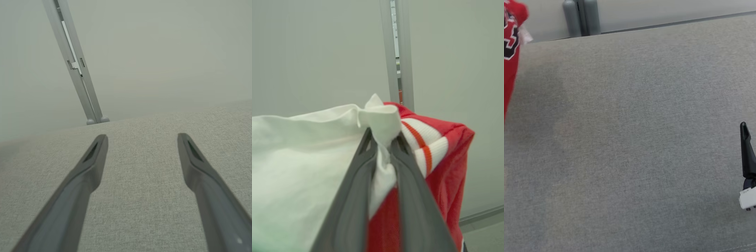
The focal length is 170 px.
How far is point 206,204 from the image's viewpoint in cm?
6.7

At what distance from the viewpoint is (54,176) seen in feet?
0.98

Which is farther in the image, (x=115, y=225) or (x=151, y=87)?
(x=151, y=87)

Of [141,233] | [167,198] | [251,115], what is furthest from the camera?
[251,115]

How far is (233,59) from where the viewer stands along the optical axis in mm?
638

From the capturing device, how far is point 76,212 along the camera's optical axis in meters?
0.07

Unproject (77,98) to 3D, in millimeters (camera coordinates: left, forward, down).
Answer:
(206, 752, -116)

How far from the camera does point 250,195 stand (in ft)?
0.64

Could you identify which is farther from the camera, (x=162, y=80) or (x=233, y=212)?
(x=162, y=80)

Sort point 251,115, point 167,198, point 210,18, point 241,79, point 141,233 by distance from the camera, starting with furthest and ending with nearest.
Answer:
point 241,79
point 210,18
point 251,115
point 167,198
point 141,233

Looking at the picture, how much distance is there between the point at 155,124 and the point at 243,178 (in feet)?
0.67

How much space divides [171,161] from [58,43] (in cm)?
61.7

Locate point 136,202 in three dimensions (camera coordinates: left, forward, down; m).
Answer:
(-0.013, 0.221, 0.098)

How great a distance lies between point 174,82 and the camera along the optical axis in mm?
693

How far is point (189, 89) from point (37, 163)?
1.999 feet

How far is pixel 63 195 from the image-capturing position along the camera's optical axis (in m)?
0.07

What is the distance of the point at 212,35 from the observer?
1.974 ft

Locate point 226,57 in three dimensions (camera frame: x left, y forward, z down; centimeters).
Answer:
(-38.9, 63.6, -26.3)

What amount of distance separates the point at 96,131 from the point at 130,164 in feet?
0.54

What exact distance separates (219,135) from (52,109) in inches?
27.16

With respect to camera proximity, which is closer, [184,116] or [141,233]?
[141,233]

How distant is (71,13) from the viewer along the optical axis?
1.964 feet

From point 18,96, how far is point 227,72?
0.87m
